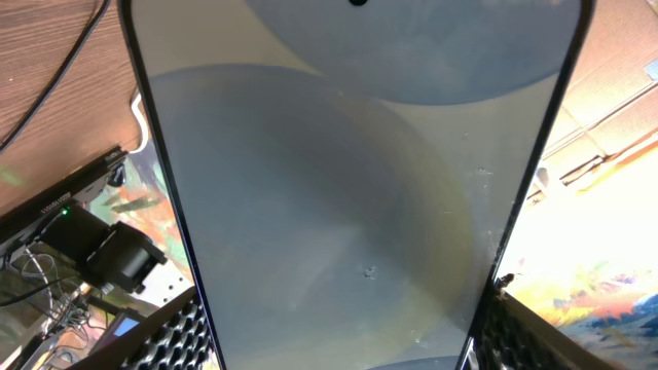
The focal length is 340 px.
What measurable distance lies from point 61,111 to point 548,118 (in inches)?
17.42

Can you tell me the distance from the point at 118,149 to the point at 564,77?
64.9 cm

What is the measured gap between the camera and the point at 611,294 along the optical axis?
1.025 metres

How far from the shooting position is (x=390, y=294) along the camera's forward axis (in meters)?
0.087

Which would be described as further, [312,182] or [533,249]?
[533,249]

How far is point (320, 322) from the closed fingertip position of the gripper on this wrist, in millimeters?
5

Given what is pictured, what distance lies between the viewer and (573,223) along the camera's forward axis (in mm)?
932

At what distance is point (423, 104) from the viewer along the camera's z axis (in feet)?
0.211

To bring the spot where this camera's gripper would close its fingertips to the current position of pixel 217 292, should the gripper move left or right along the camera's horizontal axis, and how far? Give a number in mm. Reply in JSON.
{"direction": "left", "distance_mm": 28}

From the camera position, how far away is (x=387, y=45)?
0.060 meters

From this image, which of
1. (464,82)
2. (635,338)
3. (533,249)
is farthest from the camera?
(635,338)

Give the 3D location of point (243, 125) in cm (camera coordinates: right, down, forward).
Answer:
(-1.7, -1.2, 6.7)

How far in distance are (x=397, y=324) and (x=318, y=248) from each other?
3.3 cm

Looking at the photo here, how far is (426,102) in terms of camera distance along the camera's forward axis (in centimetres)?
6.4

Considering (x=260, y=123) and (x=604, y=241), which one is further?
(x=604, y=241)

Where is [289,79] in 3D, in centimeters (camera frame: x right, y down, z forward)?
(-0.8, -2.0, 6.3)

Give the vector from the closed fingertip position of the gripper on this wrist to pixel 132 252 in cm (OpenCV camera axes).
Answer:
(-25.8, 5.4, 33.9)

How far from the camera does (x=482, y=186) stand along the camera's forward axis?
0.234 feet

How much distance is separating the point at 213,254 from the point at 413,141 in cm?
5.4

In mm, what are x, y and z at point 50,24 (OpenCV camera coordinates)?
(-220, -127, 261)

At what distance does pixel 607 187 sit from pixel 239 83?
1.081 m

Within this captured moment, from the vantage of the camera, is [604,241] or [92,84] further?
[604,241]

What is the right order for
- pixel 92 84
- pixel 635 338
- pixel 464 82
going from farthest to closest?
pixel 635 338
pixel 92 84
pixel 464 82

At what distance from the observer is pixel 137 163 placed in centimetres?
109.3

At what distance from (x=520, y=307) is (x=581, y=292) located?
126.4 cm

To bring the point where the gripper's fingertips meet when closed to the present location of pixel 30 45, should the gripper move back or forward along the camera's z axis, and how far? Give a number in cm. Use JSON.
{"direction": "forward", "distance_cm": 16.4}

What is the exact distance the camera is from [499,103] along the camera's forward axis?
64mm
